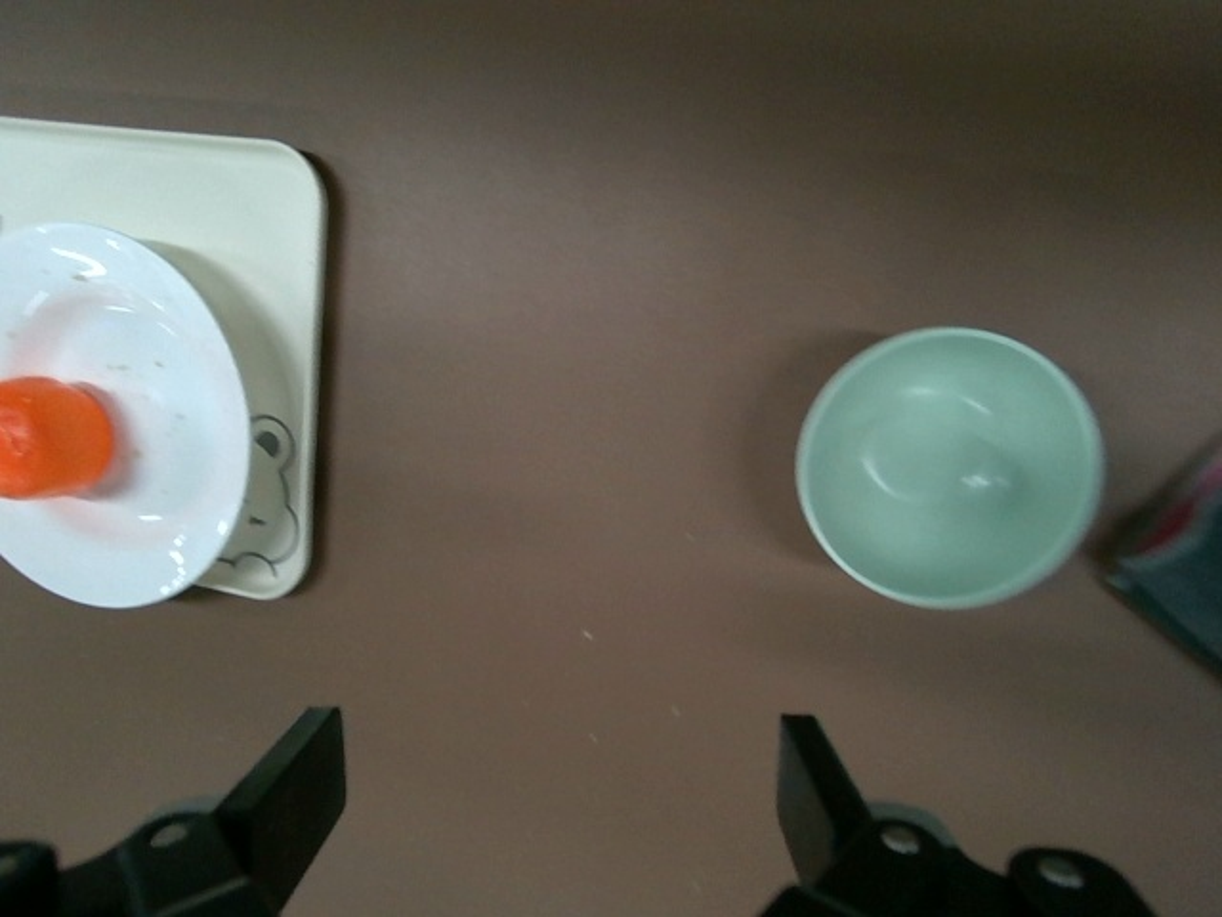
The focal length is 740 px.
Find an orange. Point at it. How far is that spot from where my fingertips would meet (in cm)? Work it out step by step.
Where the fingertips would meet: at (567, 730), depth ≈ 16.4 cm
Orange: at (48, 436), depth ≈ 41.9 cm
Forward = object depth - fingertip depth = 41.9 - 16.4 = 25.5 cm
Right of the fingertips ≈ -31.4 cm
Down from the fingertips ≈ -7.4 cm
Distance = √(forward² + right² + down²) = √(25.5² + (-31.4)² + (-7.4)²) = 41.1 cm
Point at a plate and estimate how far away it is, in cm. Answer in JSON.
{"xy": [153, 478], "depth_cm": 46.7}
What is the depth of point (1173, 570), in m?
0.327
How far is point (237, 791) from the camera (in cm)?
11.7
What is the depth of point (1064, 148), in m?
0.333
